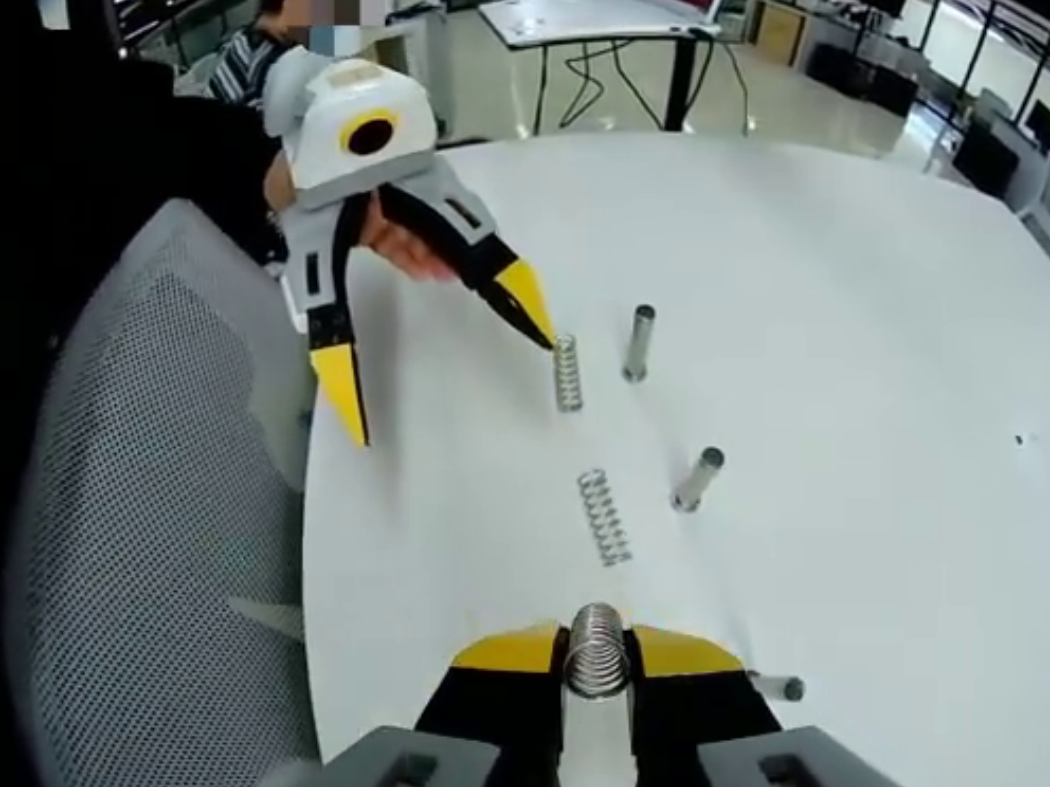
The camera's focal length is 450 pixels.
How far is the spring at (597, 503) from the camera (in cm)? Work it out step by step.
Physical size ≈ 5.7 cm
Edges: (587, 472), (618, 562)
Size in the image = √((618 - 587)² + (562 - 472)²) = 95 px
Depth = focal length · physical size / size in the image = 450 · 5.7 / 95 = 27.0 cm
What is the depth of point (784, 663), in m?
0.21
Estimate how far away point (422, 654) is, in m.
0.21
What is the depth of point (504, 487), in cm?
26.3
